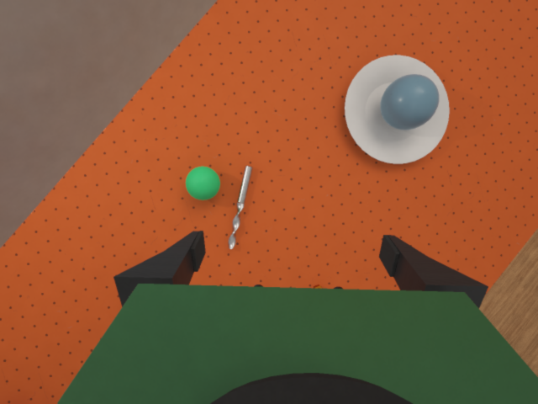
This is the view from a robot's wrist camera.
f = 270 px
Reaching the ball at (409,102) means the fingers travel 14.4 centimeters right, 6.6 centimeters up and 20.2 centimeters forward.
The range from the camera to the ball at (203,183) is 32.8 centimeters.
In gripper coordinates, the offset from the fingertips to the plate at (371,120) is 12.0 centimeters right, 3.7 centimeters up and 25.4 centimeters forward.
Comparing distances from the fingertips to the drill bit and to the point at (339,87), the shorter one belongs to the drill bit.
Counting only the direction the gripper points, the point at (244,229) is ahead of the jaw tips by 18.1 centimeters.
